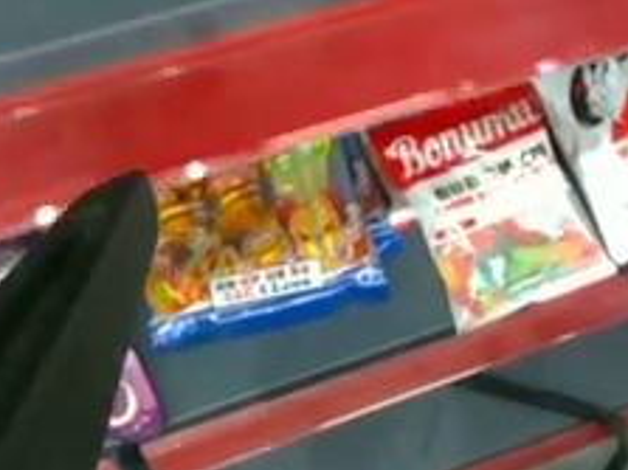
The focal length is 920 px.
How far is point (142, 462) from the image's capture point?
2.078 feet

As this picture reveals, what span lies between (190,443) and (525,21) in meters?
0.439

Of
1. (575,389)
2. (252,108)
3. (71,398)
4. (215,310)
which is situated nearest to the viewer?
(71,398)

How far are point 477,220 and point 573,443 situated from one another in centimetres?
48.1

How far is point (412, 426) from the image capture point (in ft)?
3.339

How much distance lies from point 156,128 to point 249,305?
0.367m

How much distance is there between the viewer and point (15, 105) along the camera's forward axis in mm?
255

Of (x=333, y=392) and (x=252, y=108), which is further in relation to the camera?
(x=333, y=392)

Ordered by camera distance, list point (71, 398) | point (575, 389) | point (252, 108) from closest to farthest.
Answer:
point (71, 398), point (252, 108), point (575, 389)

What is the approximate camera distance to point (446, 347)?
0.644 meters

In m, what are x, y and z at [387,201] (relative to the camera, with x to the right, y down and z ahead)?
(0.054, -0.023, 0.661)

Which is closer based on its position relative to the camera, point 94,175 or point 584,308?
point 94,175

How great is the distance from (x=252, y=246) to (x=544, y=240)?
20.5cm

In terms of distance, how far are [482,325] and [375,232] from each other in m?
0.100

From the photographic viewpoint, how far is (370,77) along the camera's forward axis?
0.273 meters

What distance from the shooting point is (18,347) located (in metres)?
0.098

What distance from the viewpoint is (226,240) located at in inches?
25.16

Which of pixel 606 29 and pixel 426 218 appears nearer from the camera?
pixel 606 29

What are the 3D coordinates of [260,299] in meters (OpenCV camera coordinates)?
(-0.033, 0.044, 0.627)

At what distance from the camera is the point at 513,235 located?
25.31 inches

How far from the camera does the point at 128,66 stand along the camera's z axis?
25.6cm

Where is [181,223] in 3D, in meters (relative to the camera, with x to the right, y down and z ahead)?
(-0.087, -0.007, 0.647)

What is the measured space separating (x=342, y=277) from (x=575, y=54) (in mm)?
361
